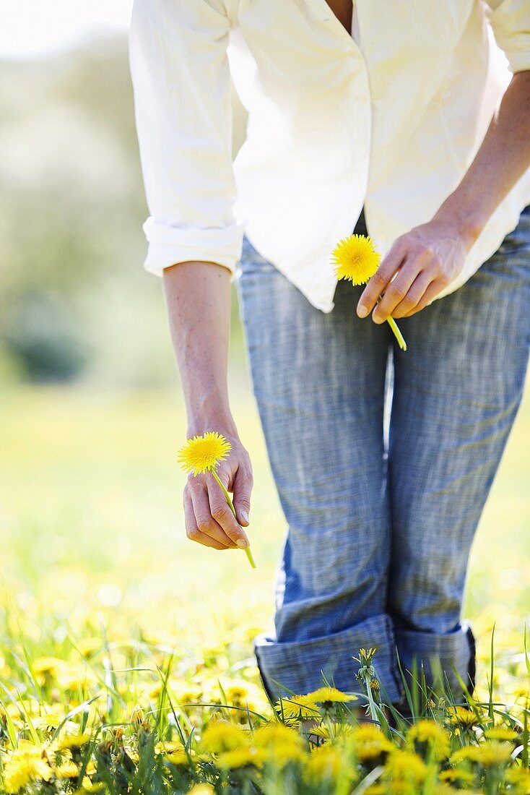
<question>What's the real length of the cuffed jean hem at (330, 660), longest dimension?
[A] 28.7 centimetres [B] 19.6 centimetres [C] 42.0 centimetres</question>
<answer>B</answer>
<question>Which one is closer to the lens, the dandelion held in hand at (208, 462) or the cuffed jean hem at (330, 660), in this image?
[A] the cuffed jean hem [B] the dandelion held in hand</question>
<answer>B</answer>
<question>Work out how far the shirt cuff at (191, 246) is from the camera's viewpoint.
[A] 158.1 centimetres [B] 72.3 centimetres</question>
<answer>A</answer>
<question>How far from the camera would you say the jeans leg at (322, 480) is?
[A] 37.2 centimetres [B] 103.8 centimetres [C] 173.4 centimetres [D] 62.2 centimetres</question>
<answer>C</answer>
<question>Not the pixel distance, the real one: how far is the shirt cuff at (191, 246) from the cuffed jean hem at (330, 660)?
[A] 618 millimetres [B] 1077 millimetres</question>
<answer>A</answer>
